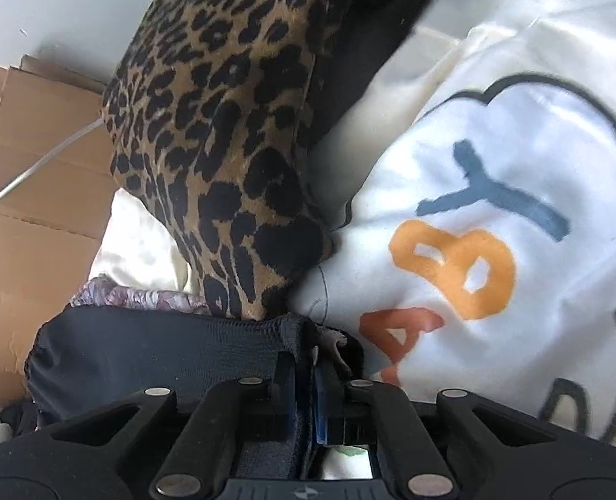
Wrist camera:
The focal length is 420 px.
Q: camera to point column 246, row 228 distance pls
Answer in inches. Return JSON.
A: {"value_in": 6.7}
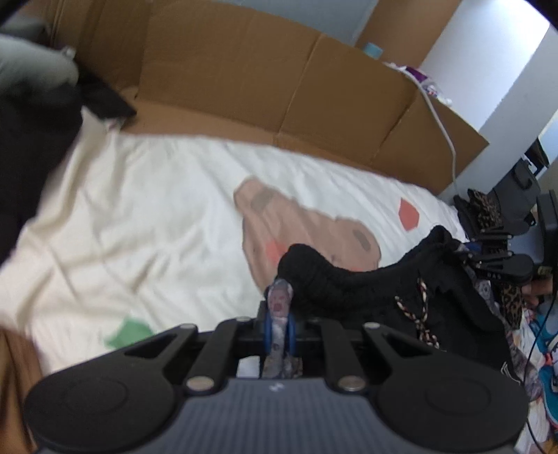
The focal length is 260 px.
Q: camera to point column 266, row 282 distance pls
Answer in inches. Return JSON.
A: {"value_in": 9.5}
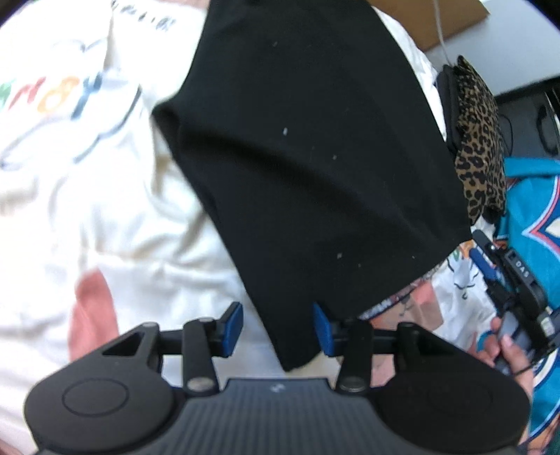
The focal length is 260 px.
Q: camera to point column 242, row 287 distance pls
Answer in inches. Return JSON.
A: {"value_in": 6.3}
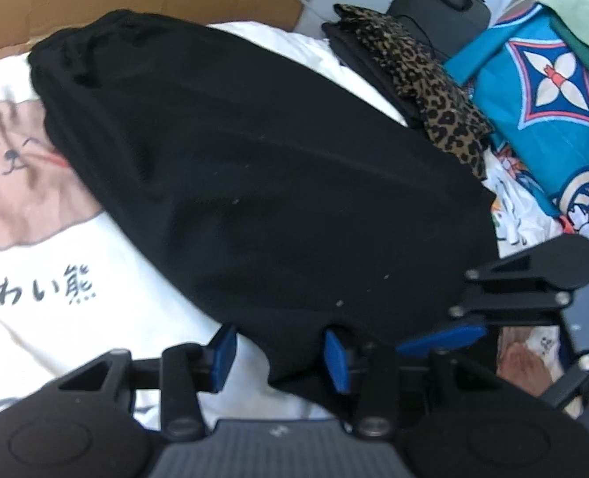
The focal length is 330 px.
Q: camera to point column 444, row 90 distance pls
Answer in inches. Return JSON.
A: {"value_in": 14.9}
